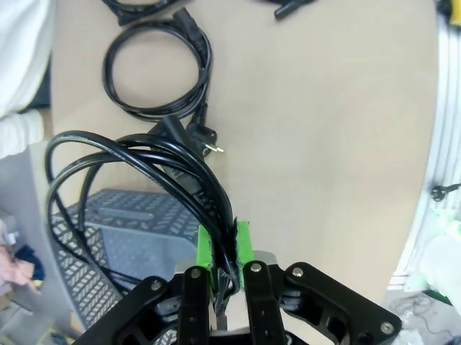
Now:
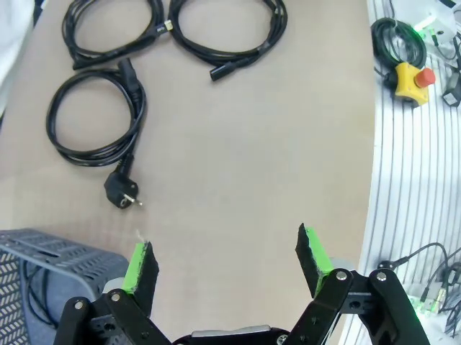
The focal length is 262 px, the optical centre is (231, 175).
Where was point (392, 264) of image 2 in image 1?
[444, 189]
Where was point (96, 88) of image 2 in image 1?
[151, 40]
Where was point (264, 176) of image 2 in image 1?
[337, 114]
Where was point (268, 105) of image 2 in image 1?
[336, 42]
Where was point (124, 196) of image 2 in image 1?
[206, 146]
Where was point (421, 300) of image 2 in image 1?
out of view
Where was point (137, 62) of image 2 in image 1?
[193, 8]
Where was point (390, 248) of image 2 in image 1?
[443, 174]
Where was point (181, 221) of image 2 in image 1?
[261, 161]
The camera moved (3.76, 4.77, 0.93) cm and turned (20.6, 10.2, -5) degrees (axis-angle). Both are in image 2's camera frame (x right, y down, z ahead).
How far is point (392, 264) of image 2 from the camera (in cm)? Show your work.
In image 1: (444, 189)
Lens distortion: too large to triangulate
Estimated depth ≈ 43.4 cm
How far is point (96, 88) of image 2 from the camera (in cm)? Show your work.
In image 1: (151, 40)
Lens distortion: too large to triangulate
Estimated depth ≈ 32.6 cm
